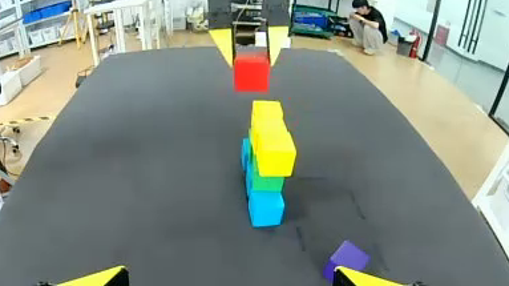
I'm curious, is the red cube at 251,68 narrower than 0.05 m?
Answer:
yes
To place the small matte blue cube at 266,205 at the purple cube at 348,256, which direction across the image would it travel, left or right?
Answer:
right
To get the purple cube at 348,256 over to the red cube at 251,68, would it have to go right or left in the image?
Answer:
left
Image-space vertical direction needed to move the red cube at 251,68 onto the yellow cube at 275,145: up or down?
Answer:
down
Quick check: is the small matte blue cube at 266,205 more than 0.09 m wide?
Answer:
no
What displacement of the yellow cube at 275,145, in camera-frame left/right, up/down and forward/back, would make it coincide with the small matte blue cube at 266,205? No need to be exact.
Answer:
left by 0.01 m / down by 0.06 m / forward by 0.03 m
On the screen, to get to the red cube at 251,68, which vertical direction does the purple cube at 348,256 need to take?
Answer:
up
